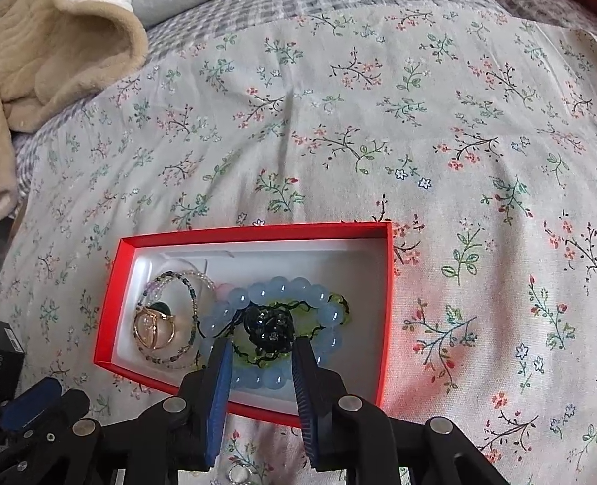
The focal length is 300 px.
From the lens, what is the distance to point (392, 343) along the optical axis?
0.164 metres

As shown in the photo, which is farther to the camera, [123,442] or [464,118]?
[464,118]

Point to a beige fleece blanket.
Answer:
(26, 46)

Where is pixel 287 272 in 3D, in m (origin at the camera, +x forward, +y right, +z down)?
(0.158, -0.006, 0.015)

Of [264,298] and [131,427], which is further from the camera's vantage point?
[264,298]

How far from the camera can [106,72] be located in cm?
34.4

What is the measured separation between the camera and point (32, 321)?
0.260m

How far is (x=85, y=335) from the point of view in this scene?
0.746 feet

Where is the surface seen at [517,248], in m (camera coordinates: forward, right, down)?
(0.159, 0.143, 0.000)

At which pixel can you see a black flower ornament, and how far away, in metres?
[268, 327], 0.142 metres

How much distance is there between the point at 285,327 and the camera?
140 mm

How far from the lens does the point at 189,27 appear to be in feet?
1.278

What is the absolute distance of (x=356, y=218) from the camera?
20.0 centimetres

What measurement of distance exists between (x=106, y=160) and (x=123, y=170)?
0.079 meters

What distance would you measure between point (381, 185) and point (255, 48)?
0.771 ft

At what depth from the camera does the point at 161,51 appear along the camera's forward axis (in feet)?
1.179

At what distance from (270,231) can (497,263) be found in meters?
0.143

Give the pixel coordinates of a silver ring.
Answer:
[241,474]

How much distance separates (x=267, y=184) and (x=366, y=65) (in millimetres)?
180

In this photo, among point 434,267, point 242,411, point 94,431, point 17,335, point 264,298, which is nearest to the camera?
point 94,431
